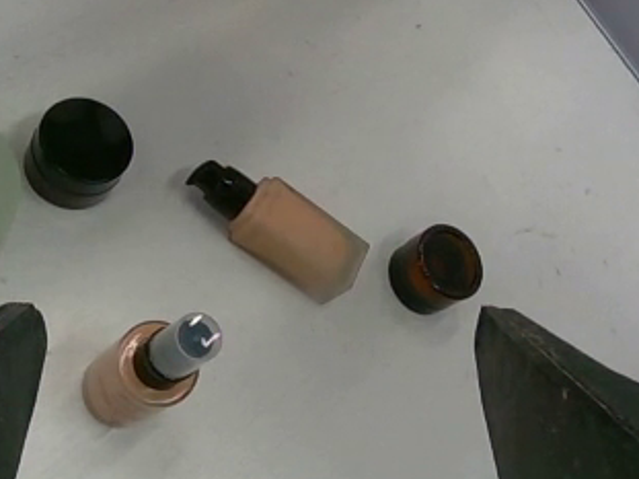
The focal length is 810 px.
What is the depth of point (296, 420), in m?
0.413
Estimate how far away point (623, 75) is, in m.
0.677
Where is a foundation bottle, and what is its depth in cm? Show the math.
Location: (274, 225)
Endpoints: (197, 169), (354, 279)
Size in the image = √((354 - 197)² + (279 - 169)²) = 192 px
Actual size ≈ 10.0 cm
Distance = focal length × actual size / size in the image = 810 × 10.0 / 192 = 42.2 cm
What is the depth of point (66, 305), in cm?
37.7
